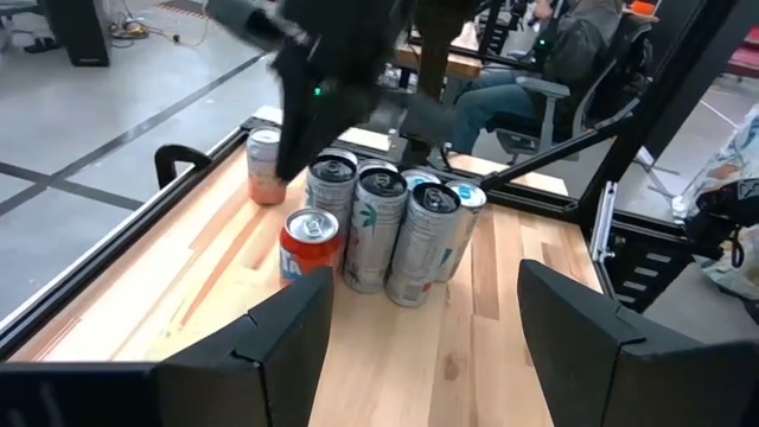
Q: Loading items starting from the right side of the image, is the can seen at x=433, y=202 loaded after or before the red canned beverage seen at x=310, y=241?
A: before
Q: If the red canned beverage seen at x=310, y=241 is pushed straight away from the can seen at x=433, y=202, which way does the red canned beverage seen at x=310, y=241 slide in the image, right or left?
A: left
